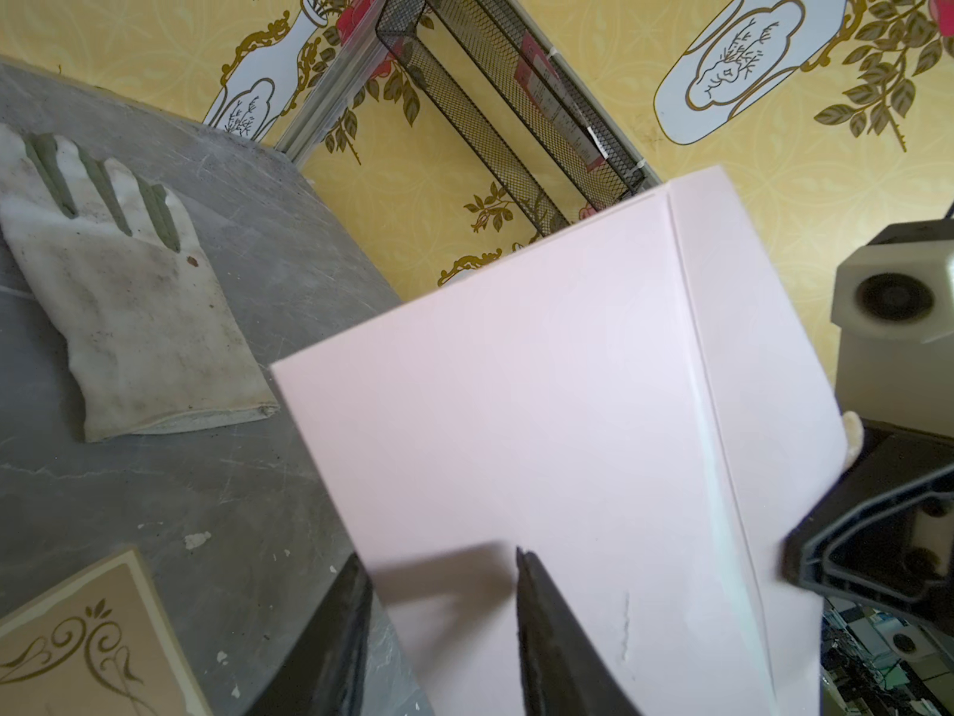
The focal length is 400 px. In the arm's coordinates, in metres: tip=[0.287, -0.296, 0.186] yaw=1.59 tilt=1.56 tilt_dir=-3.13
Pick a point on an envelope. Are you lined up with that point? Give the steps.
Envelope: pixel (587, 409)
Spot straight below the gripper: (438, 573)
Error right in the image ≈ 0.004 m
Error up in the image ≈ 0.021 m
Image right, in the arm's axes = (cos(yaw), sin(yaw)) = (cos(1.59), sin(1.59)) = (-0.019, 1.000)
Image up, in the arm's axes = (-sin(yaw), cos(yaw)) = (-1.000, -0.019)
Move = error right · image right + error up · image up = 0.004 · (-0.019, 1.000) + 0.021 · (-1.000, -0.019) = (-0.021, 0.004) m
New position = tip + move = (0.287, -0.296) + (-0.021, 0.004) = (0.266, -0.292) m
Length of the move = √((-0.021)² + 0.004²) = 0.021 m
Lined up (within 0.02 m)? 0.021 ≥ 0.02, so no
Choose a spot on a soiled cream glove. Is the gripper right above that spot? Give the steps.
Soiled cream glove: pixel (101, 240)
Spot straight below the gripper: (438, 573)
Error right in the image ≈ -0.188 m
Error up in the image ≈ 0.233 m
Image right, in the arm's axes = (cos(yaw), sin(yaw)) = (cos(1.59), sin(1.59)) = (-0.019, 1.000)
Image up, in the arm's axes = (-sin(yaw), cos(yaw)) = (-1.000, -0.019)
Move = error right · image right + error up · image up = -0.188 · (-0.019, 1.000) + 0.233 · (-1.000, -0.019) = (-0.229, -0.192) m
New position = tip + move = (0.287, -0.296) + (-0.229, -0.192) = (0.058, -0.488) m
Length of the move = √((-0.229)² + (-0.192)²) = 0.299 m
Lined up (within 0.02 m)? 0.299 ≥ 0.02, so no
